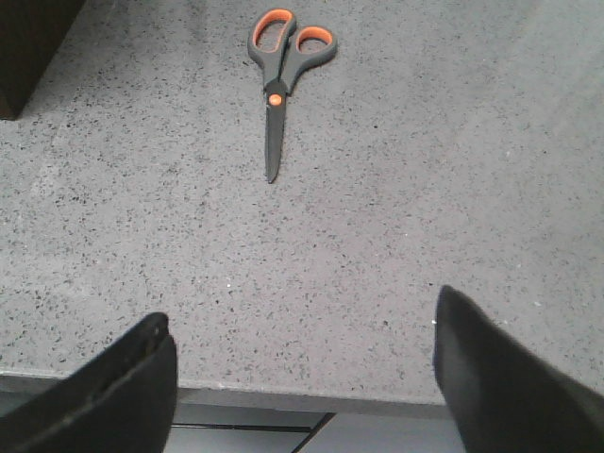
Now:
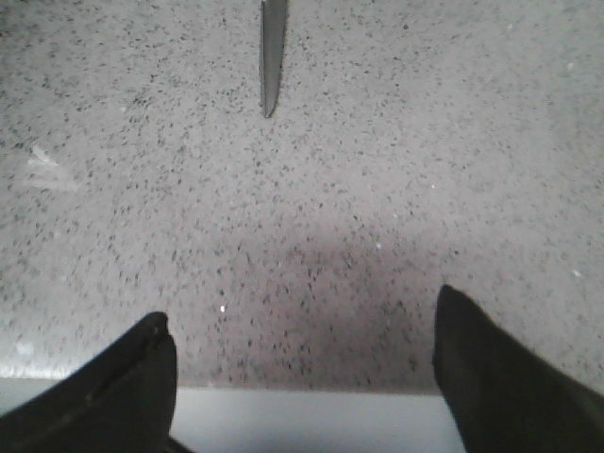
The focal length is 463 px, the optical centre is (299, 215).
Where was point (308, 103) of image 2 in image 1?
[302, 174]
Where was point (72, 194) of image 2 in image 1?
[114, 233]
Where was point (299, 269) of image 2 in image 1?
[298, 293]
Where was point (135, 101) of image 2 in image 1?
[168, 171]
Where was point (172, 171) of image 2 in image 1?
[194, 218]
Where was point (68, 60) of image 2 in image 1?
[119, 143]
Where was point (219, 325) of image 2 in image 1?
[229, 335]
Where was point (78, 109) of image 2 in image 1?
[124, 175]
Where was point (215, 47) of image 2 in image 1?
[231, 137]
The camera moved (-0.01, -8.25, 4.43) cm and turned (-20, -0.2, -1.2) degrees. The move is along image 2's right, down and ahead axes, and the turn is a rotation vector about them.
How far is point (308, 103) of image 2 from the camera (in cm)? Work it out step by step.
Same point in image 1: (302, 174)
Lens distortion: small
Corrected for the turn = (302, 174) rotated by (20, 0.2, 1.2) degrees = (307, -1)
Shift in y = -1 - 103 = -104 px
Pixels from centre = -1 - 215 = -216 px
Depth = (focal length * move down - pixels from centre * move ahead) / shift = (463 * (-8.25) - (-216) * 4.43) / (-104) = (-3819.75 - (-956.88)) / (-104) = -2862.87 / (-104) = 27.5 cm
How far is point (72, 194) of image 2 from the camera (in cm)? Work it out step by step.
Same point in image 1: (114, 233)
Lens distortion: small
Corrected for the turn = (114, 233) rotated by (20, 0.2, 1.2) degrees = (108, 62)
Shift in y = 62 - 194 = -132 px
Pixels from centre = 62 - 215 = -153 px
Depth = (focal length * move down - pixels from centre * move ahead) / shift = (463 * (-8.25) - (-153) * 4.43) / (-132) = (-3819.75 - (-677.79)) / (-132) = -3141.96 / (-132) = 23.8 cm
